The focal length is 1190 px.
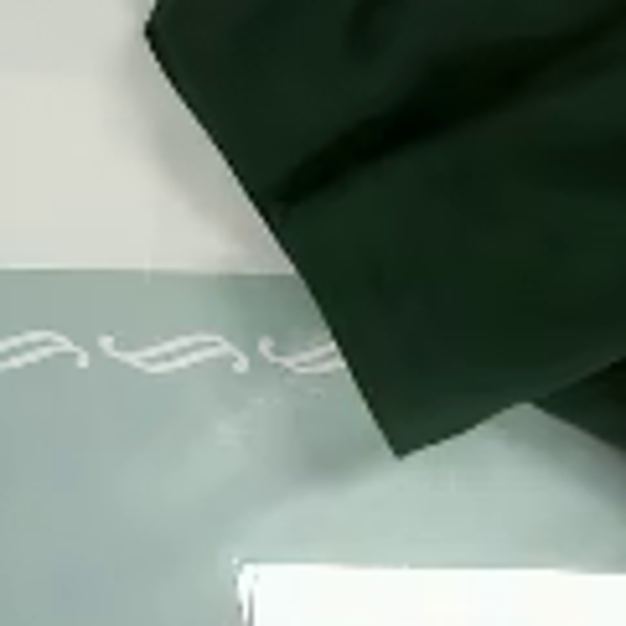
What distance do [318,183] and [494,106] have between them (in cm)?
4.1

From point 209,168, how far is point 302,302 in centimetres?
4.1

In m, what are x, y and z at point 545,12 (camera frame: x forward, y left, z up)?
(0.264, -0.049, 0.063)

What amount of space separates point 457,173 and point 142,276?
75 millimetres

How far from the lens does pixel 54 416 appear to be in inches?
11.20

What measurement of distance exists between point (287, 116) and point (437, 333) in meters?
0.06

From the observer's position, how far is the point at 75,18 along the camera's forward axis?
25.0cm

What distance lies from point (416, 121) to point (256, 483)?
99 mm

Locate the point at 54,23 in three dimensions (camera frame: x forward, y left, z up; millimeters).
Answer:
(249, 54, 60)

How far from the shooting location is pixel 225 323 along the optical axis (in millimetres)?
284

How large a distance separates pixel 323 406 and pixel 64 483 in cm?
6.8

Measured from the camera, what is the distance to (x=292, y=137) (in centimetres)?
26.2

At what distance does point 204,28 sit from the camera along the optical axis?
0.820 ft

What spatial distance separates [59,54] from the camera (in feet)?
0.83

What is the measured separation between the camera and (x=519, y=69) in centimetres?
26.8

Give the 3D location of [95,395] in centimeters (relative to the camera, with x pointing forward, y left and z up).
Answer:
(28.5, 5.3, -2.0)

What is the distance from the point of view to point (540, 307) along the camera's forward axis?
10.92 inches

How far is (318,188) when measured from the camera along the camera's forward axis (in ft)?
0.88
